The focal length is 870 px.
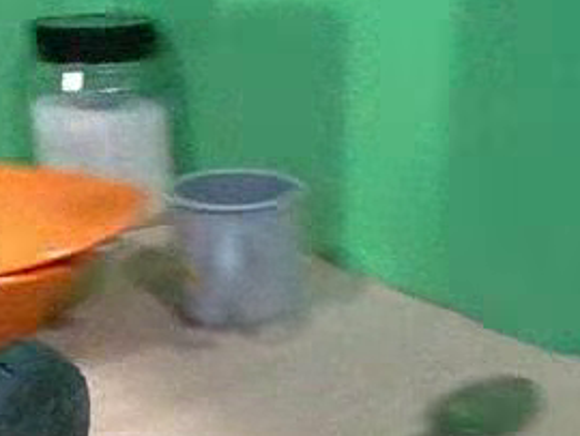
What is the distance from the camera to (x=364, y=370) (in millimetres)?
447

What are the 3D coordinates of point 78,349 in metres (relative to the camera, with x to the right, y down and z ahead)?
(-0.115, 0.073, 0.476)

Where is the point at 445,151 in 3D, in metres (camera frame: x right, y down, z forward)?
(0.089, -0.036, 0.498)

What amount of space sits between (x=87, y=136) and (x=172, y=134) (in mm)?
68

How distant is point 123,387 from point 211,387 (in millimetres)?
44

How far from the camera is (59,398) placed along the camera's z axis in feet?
0.305

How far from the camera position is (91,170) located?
0.647 meters

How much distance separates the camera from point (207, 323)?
50.0 cm

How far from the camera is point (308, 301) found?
52.9cm

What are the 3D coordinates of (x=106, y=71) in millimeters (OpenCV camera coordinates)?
(-130, -101, 640)

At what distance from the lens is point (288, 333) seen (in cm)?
49.0

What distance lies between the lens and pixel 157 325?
504 millimetres

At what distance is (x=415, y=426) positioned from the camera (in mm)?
396

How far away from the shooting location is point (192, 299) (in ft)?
1.632
